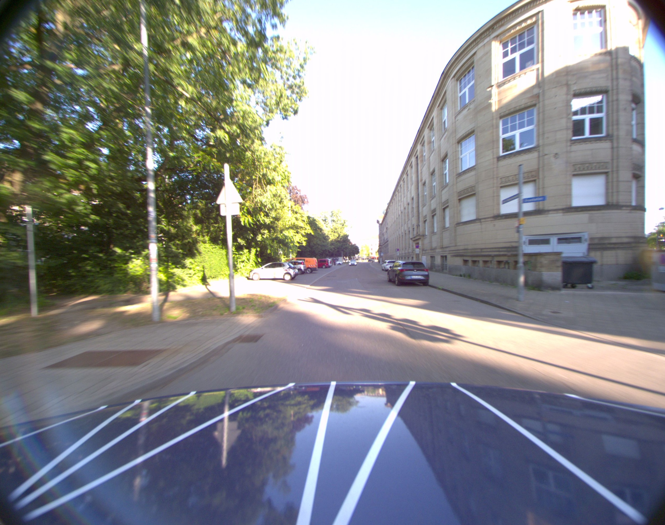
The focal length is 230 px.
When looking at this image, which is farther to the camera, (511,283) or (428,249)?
(428,249)

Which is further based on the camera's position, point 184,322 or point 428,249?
point 428,249

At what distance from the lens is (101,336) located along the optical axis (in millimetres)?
5309

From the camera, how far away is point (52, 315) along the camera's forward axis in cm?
718

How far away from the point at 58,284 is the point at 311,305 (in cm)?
1418

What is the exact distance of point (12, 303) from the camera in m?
7.09

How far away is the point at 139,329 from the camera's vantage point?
18.8 feet

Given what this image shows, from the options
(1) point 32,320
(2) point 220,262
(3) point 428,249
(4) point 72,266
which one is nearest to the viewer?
(1) point 32,320

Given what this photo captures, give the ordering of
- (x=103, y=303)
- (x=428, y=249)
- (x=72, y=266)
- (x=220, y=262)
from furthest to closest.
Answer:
(x=428, y=249), (x=220, y=262), (x=72, y=266), (x=103, y=303)

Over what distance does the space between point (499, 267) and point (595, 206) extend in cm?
668

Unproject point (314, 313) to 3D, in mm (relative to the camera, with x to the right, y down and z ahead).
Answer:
(-619, 1563, 7469)

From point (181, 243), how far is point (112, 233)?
3089 millimetres

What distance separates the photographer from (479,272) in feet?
45.1

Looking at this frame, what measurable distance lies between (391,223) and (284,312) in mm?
56148

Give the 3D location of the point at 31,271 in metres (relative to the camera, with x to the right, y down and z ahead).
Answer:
(-8.17, 0.17, 6.31)

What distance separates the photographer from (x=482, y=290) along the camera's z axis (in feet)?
36.0

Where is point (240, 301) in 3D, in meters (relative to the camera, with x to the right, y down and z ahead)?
(-3.80, 1.47, 9.46)

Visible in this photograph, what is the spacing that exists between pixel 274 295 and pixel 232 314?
4.38 meters

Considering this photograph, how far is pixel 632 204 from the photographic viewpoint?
526 inches

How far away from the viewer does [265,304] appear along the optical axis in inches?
351

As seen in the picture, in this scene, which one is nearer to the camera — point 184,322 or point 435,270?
point 184,322

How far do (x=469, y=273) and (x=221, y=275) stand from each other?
17047 mm

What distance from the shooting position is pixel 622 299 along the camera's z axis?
7918 mm
